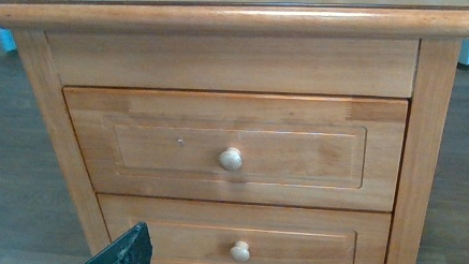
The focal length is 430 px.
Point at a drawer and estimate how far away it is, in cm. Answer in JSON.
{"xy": [308, 152], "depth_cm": 47.1}
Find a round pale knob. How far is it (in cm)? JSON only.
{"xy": [242, 249], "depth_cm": 54.7}
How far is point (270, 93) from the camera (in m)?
0.446
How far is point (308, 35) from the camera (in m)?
0.404
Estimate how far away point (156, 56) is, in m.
0.435
